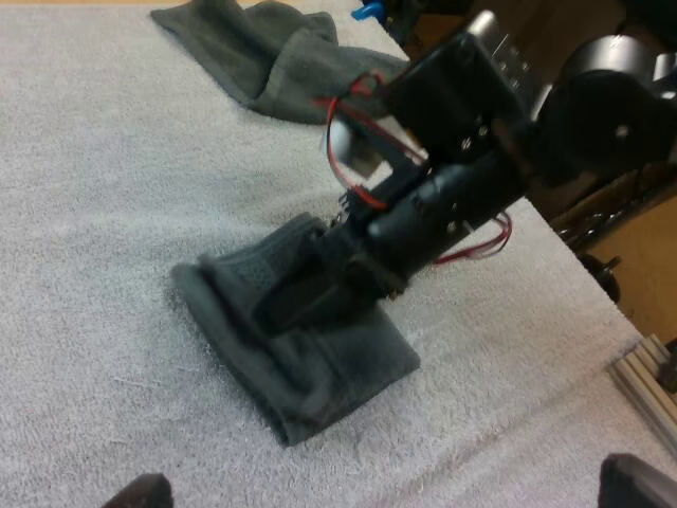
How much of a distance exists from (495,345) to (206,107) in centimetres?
32.1

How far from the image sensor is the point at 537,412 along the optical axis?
0.517m

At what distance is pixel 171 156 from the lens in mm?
515

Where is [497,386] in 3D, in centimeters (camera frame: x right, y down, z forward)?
(11.5, 9.6, 51.4)

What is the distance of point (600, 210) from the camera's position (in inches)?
46.86

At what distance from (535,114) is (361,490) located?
0.822 feet

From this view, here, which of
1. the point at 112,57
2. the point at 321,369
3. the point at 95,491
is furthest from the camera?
the point at 112,57

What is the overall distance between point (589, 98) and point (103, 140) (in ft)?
1.177

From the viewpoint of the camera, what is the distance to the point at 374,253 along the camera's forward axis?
14.34 inches

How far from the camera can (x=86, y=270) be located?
1.396 ft

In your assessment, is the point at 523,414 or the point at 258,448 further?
the point at 523,414

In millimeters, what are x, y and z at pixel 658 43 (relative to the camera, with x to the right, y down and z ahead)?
(512, -371, 1085)

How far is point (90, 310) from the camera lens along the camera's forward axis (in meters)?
0.410

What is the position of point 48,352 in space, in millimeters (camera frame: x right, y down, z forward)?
(-180, 51, 383)

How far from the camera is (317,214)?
545mm

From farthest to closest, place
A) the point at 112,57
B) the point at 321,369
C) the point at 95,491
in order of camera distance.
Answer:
the point at 112,57
the point at 321,369
the point at 95,491

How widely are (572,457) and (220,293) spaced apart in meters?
0.300

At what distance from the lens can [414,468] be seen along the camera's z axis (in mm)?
439

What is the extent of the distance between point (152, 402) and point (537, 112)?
0.274 meters

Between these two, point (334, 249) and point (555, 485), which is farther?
point (555, 485)

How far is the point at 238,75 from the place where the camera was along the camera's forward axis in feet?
1.971

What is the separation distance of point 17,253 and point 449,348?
0.317m
